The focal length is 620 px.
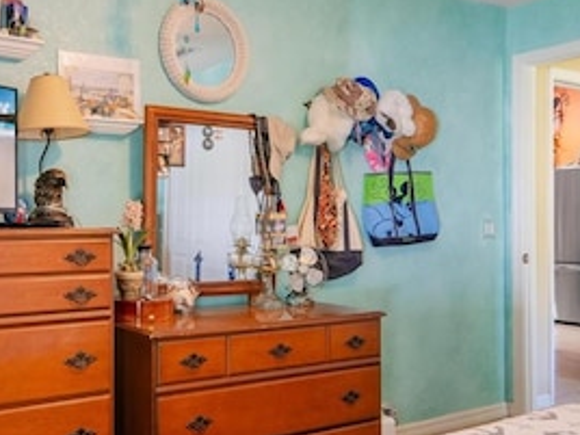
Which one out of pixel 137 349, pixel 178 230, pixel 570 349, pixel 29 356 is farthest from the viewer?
pixel 570 349

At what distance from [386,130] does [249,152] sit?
0.88 metres

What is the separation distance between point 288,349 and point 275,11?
1.68 metres

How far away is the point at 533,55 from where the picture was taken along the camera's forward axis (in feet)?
13.8

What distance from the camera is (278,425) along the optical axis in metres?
2.51

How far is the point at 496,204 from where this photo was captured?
169 inches

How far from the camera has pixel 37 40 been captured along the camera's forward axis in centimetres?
226

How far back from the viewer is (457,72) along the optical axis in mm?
4058

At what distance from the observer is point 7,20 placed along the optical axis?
2.20 metres

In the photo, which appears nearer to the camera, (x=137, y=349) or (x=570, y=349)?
(x=137, y=349)

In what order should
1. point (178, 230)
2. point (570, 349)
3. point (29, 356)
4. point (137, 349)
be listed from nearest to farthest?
point (29, 356)
point (137, 349)
point (178, 230)
point (570, 349)

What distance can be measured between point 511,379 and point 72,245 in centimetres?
323

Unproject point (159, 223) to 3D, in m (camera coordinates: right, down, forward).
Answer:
(-0.59, 0.03, 2.67)

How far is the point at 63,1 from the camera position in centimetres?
241

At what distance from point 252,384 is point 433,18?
2.55m

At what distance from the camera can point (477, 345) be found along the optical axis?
4.17 meters

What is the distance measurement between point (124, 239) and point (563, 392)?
378 centimetres

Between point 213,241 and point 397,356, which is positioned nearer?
point 213,241

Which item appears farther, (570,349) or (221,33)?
(570,349)

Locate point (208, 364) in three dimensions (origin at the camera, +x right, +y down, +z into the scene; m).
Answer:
(-0.31, 0.55, 2.30)

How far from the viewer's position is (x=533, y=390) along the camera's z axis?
14.3 ft

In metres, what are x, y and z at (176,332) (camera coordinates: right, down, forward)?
(-0.42, 0.42, 2.22)

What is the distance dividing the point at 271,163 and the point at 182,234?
61 centimetres
